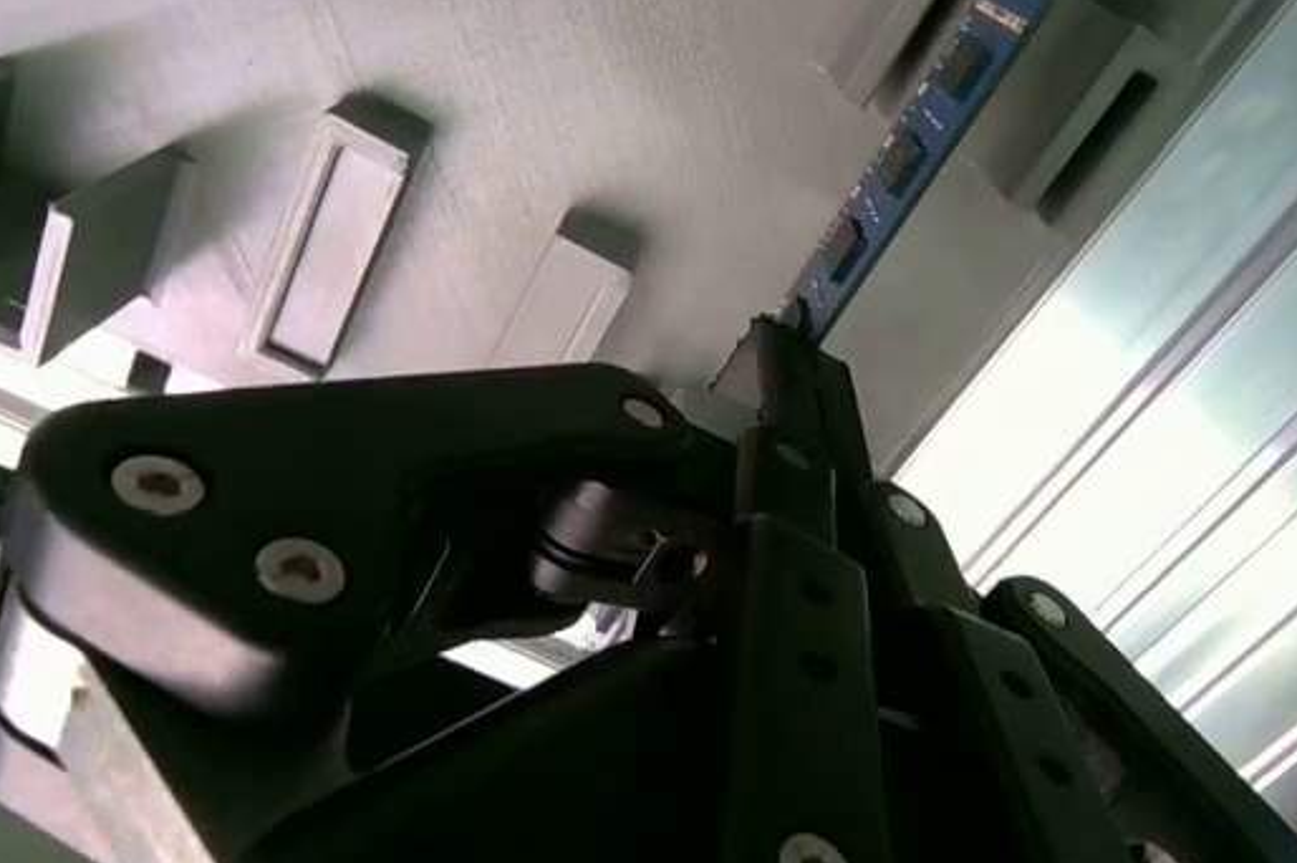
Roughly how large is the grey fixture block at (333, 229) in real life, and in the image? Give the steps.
True size ~ 5.8 cm
Edges: (278, 361), (387, 103)
Apparent size = sqrt((387 - 278)**2 + (361 - 103)**2) = 280 px
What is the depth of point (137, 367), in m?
0.232
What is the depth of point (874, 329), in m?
0.217
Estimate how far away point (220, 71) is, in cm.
18.8
